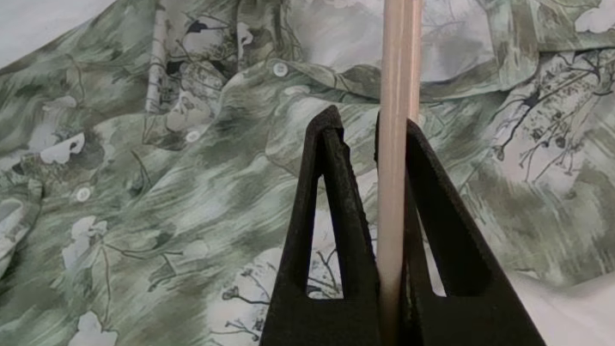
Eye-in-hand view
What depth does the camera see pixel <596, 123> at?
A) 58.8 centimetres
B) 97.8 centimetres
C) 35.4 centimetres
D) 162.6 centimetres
C
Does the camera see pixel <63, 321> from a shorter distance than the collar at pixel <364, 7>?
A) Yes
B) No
A
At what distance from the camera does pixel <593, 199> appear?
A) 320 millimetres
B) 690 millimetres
A
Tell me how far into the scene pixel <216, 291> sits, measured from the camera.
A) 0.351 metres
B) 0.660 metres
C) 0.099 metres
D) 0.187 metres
A
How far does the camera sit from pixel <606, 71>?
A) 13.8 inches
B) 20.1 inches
A
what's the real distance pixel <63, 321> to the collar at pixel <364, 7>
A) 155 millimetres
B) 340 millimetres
B
